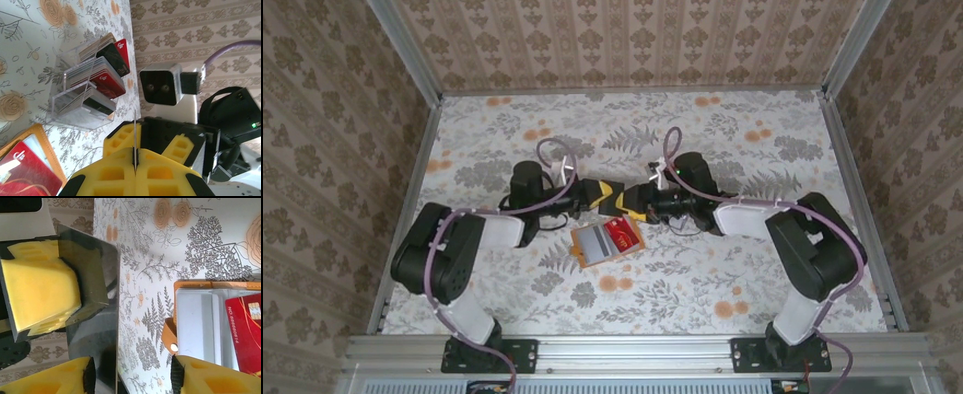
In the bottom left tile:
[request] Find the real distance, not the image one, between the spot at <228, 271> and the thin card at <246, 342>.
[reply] 58mm.
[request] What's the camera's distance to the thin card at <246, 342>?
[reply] 150mm.
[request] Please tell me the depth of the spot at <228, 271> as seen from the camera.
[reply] 174mm.
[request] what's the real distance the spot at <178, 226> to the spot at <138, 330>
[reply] 181mm.
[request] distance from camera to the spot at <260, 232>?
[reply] 146mm.
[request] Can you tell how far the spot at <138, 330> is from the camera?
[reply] 347mm.
